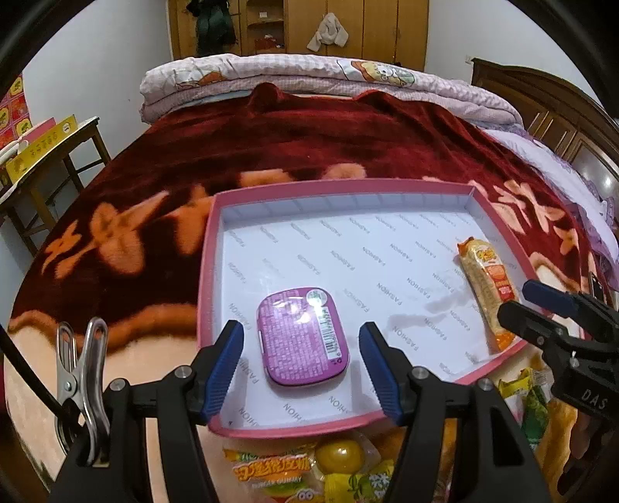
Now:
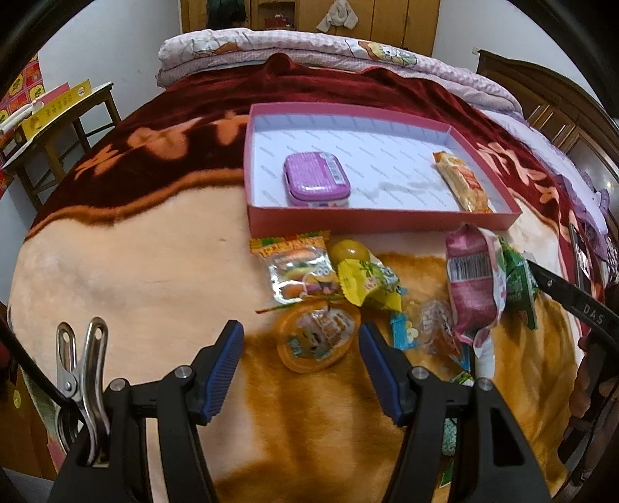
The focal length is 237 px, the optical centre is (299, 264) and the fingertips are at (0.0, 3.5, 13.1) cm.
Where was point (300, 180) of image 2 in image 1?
[278, 356]
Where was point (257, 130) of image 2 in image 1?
[226, 228]
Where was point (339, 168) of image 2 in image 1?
[334, 325]
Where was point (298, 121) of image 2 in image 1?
[280, 209]
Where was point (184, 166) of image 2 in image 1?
[142, 288]
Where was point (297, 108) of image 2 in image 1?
[277, 192]
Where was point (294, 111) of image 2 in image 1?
[273, 196]
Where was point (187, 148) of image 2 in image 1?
[143, 258]
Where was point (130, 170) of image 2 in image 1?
[86, 282]
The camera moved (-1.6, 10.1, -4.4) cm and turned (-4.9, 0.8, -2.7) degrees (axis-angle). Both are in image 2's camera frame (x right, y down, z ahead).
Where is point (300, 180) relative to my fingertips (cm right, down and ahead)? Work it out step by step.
Same point in image 1: (278, 356)
Lens distortion: small
With the camera's turn undone = (278, 356) rotated by (4.9, -0.8, 2.7) degrees = (272, 332)
Disparity in y = 332 − 180 = 152 px
Pixels from centre = 332 − 264 = 68 px
Depth = (focal length × move down − pixels from centre × move ahead) / disparity = (237 × 10.1 − 68 × (-4.4)) / 152 = (2393.7 − (-299.2)) / 152 = 2692.9 / 152 = 17.7 cm
Right of the camera ≈ 0.1 cm
Down from the camera ≈ -6.6 cm
Offset = (right, down, depth) − fingertips = (0.1, -6.6, 17.7) − (0.0, 3.5, 13.1) = (0.1, -10.1, 4.6) cm
Would closing now pinch that exact spot? no
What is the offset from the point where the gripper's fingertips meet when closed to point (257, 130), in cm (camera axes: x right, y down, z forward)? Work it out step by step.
Same point in image 1: (226, 228)
Lens distortion: too large to triangulate
Estimated depth ≈ 23.5 cm
Right of the camera ≈ -4.8 cm
Down from the camera ≈ -15.1 cm
Offset = (right, down, depth) − fingertips = (-4.8, -15.1, 23.5) − (0.0, 3.5, 13.1) = (-4.8, -18.6, 10.4) cm
Would closing now pinch that exact spot? no
